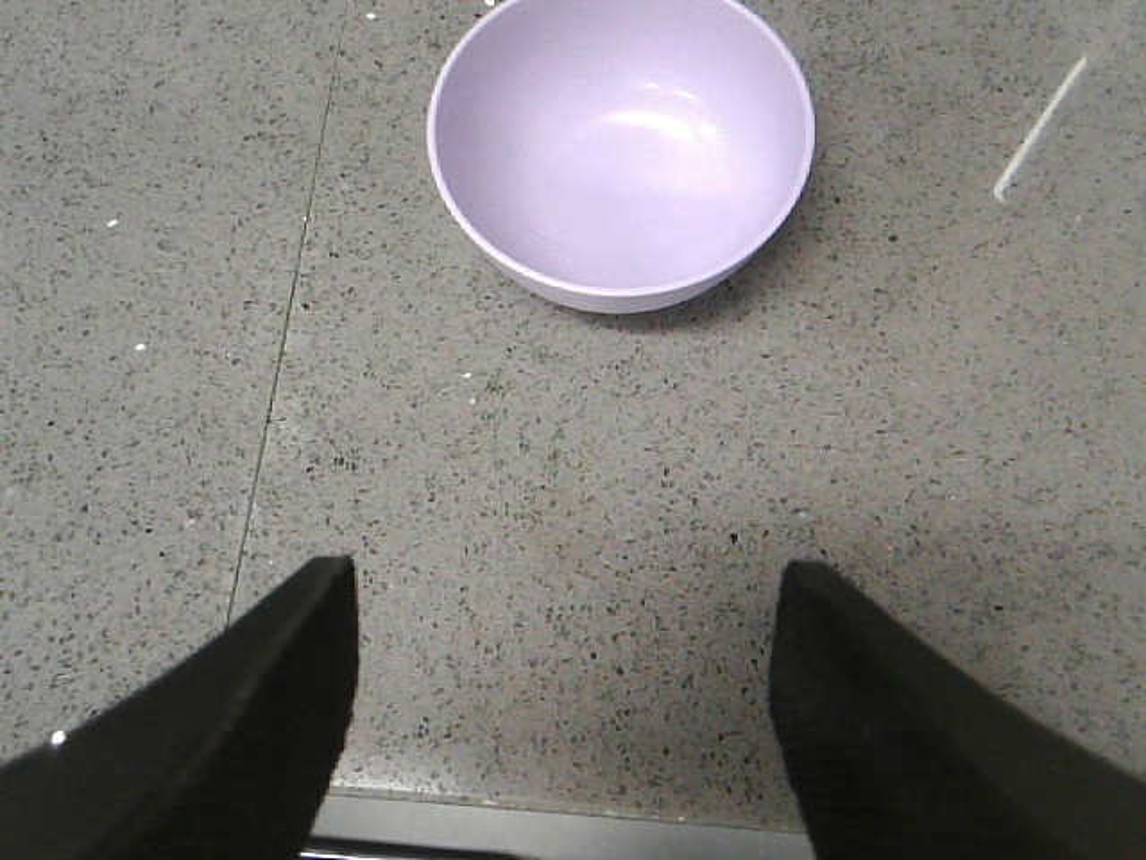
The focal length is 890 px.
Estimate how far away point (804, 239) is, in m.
0.358
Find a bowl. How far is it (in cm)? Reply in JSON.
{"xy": [622, 144], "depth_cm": 36.0}
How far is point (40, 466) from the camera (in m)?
0.334
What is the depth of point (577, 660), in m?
0.305
